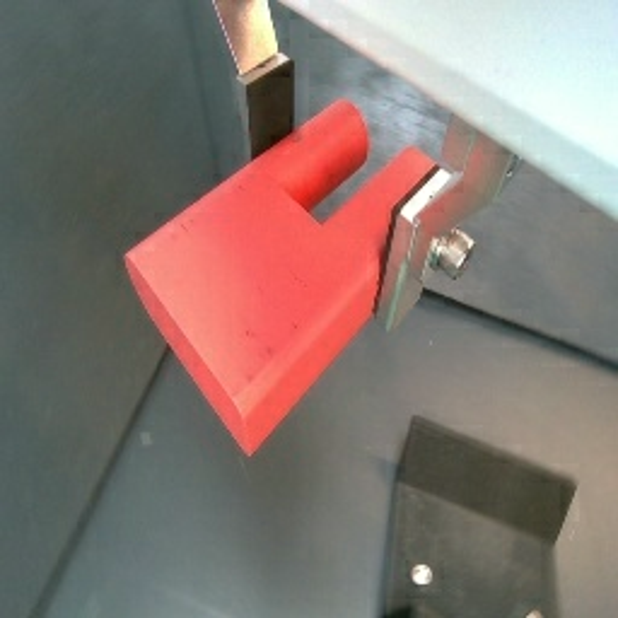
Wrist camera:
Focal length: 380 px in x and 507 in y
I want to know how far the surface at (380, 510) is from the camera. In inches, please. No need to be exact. I'd say 11 inches.
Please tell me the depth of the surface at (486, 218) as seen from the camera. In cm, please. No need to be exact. Maybe 36 centimeters.
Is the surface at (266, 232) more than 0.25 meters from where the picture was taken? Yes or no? No.
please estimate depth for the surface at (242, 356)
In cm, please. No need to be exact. Roughly 11 centimeters from the viewpoint.
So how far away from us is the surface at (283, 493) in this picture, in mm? About 283 millimeters.
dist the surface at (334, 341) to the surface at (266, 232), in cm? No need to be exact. Best guess: 4 centimeters.
